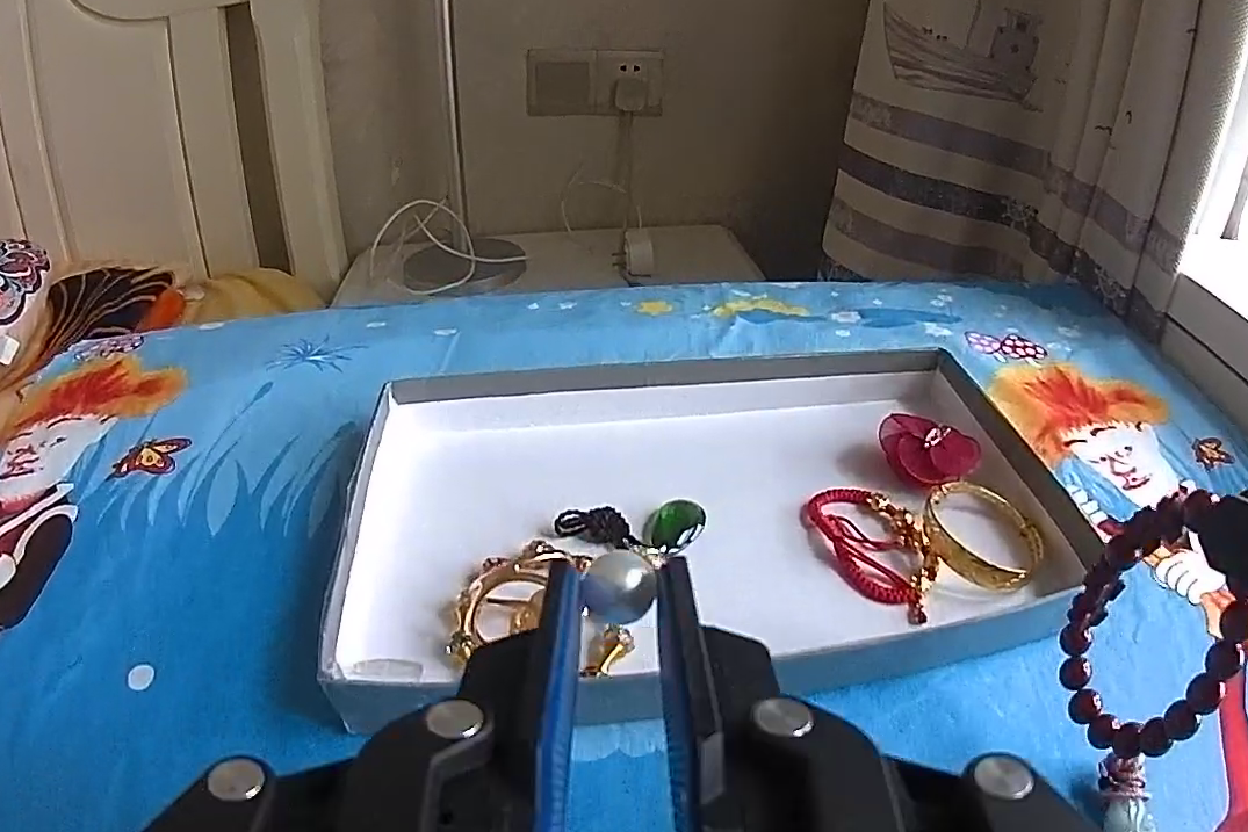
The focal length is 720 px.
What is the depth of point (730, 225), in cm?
100.0
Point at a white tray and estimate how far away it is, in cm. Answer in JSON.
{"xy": [470, 468], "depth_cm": 32.6}
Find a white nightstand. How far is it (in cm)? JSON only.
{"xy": [690, 253], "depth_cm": 89.7}
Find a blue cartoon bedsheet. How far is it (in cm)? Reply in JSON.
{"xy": [109, 620], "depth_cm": 24.0}
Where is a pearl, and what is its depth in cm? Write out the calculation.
Position in the image: (619, 584)
Endpoints: (619, 550), (619, 623)
Size in the image = 623 − 550 = 73 px
Actual size ≈ 1.3 cm
Depth = focal length × actual size / size in the image = 720 × 1.3 / 73 = 12.8 cm
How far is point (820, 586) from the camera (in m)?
0.269
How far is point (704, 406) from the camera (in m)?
0.359
